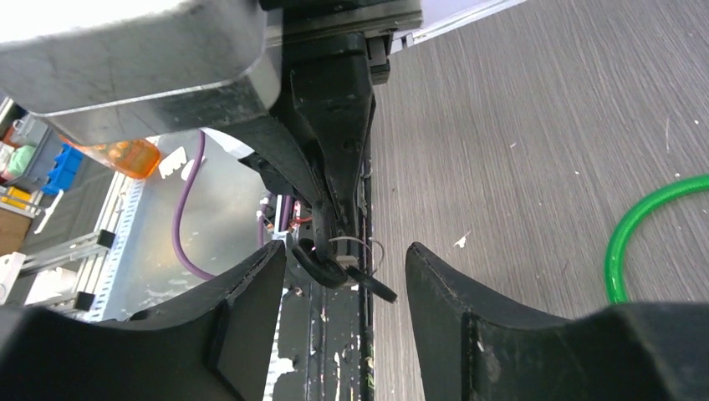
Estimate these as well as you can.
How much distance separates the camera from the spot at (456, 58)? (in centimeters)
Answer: I'd estimate 48 cm.
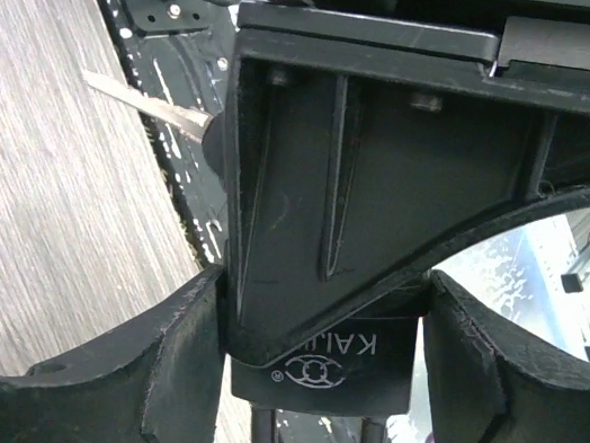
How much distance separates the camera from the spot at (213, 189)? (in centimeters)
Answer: I'd estimate 40 cm.
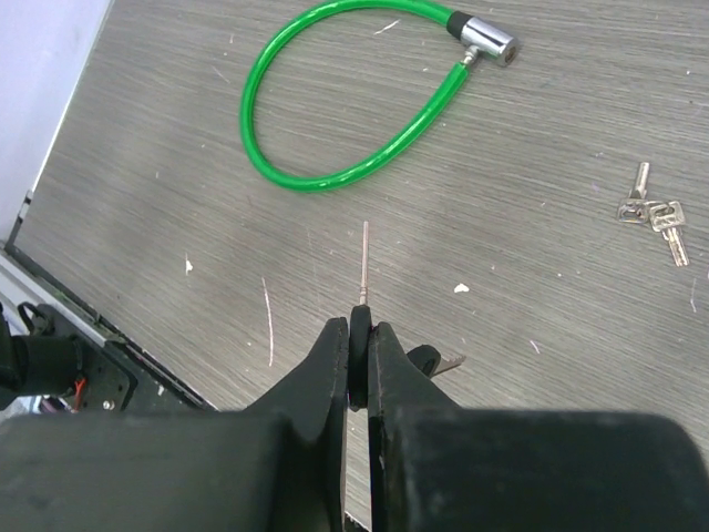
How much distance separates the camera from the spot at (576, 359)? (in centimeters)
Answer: I'd estimate 30 cm.
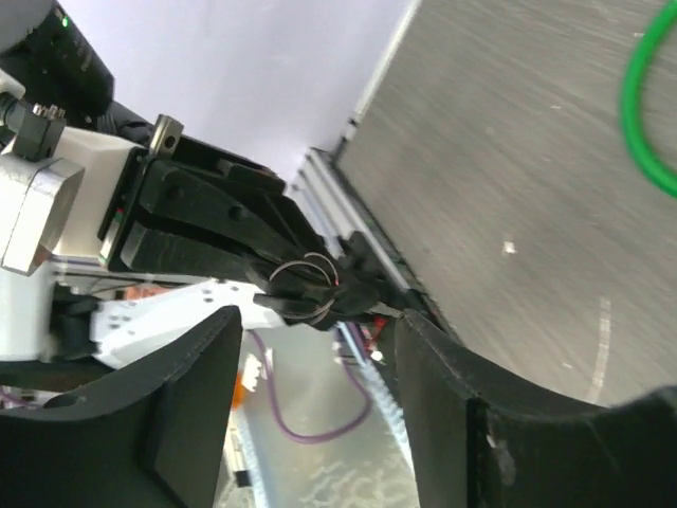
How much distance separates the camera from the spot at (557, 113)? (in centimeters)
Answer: I'd estimate 40 cm.
